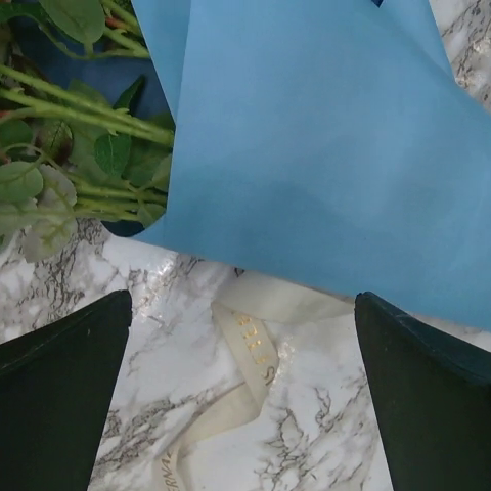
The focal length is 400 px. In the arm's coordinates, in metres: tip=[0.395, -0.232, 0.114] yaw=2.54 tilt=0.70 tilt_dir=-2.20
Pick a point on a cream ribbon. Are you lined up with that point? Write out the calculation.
Cream ribbon: at (248, 338)
Going straight down, the gripper lands at: (242, 273)
Offset right in the image ≈ 0.002 m
Offset up in the image ≈ -0.054 m
Image right, in the arm's axes = (cos(yaw), sin(yaw)) = (cos(2.54), sin(2.54)) = (-0.824, 0.566)
Image up, in the arm's axes = (-sin(yaw), cos(yaw)) = (-0.566, -0.824)
Move = offset right * image right + offset up * image up = 0.002 * (-0.824, 0.566) + (-0.054) * (-0.566, -0.824) = (0.029, 0.046) m
Goal = tip + move = (0.395, -0.232) + (0.029, 0.046) = (0.424, -0.186) m
Distance to move = sqrt(0.029^2 + 0.046^2) = 0.054 m
Lined up (within 0.02 m)? 0.054 >= 0.02, so no
